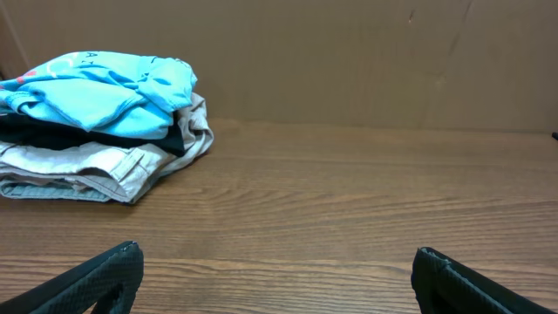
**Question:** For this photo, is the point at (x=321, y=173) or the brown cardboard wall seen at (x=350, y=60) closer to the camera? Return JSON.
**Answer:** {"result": "point at (x=321, y=173)"}

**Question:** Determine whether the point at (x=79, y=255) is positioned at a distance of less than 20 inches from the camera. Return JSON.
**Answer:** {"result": true}

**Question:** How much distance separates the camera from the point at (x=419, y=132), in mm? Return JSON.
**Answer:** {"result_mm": 619}

